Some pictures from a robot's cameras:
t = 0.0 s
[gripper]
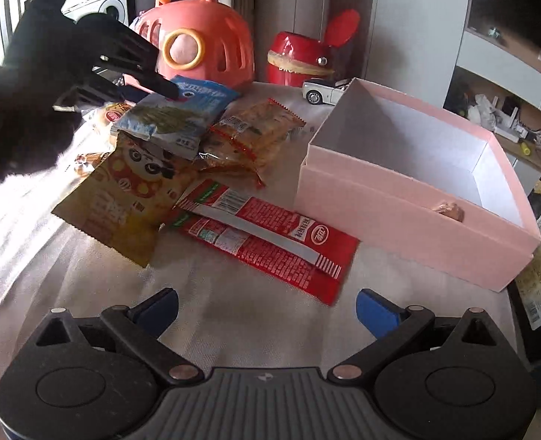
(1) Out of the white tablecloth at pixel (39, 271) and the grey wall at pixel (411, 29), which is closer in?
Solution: the white tablecloth
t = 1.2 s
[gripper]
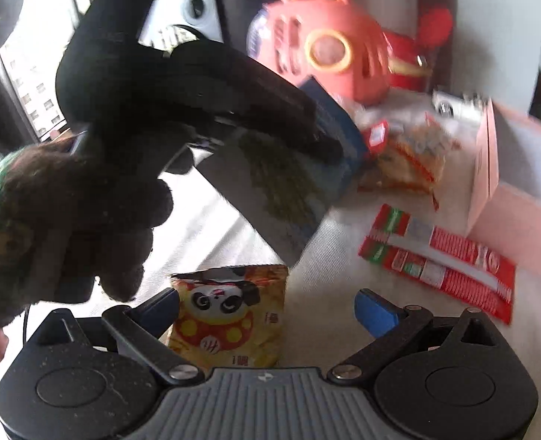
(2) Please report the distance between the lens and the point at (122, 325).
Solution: 7.2 cm
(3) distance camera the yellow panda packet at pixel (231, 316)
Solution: 11.6 cm
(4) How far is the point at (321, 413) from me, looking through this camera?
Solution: 4.4 cm
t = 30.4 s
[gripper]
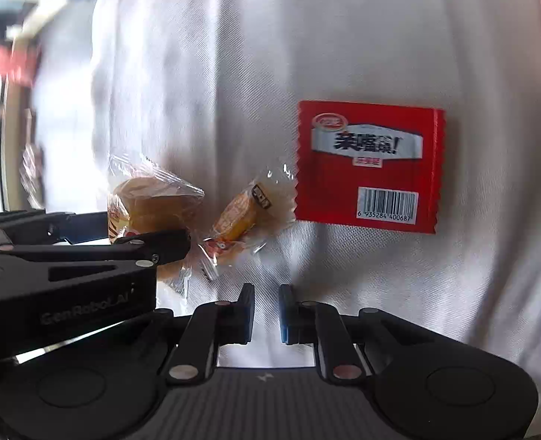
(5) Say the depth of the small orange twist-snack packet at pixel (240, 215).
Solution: 15.5 cm
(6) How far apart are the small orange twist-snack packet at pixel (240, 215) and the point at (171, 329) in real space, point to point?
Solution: 8.3 cm
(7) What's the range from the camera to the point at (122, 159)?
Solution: 19.5 cm
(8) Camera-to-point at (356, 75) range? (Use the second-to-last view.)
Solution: 31.5 cm
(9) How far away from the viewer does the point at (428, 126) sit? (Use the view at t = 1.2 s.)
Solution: 24.7 cm
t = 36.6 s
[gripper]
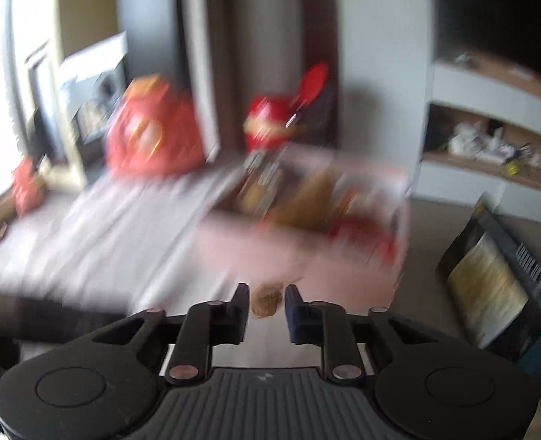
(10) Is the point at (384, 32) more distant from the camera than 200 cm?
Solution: no
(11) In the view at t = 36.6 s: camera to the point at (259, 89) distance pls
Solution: 122.6 cm
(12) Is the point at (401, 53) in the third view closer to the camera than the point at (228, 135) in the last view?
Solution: yes
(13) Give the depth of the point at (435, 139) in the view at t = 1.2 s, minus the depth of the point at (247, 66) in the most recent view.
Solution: -94.2 cm
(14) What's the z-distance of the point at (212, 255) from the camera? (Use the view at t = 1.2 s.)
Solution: 22.0 cm
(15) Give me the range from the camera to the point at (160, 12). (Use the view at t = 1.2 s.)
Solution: 105.4 cm
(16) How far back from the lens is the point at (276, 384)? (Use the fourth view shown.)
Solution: 5.3 cm
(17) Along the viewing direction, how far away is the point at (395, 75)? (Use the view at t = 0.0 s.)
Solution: 112.7 cm
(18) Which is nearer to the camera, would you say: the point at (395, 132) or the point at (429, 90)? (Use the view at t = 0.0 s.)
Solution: the point at (395, 132)
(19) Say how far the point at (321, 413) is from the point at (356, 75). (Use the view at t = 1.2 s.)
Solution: 36.7 cm
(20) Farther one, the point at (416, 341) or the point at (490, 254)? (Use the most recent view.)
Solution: the point at (490, 254)
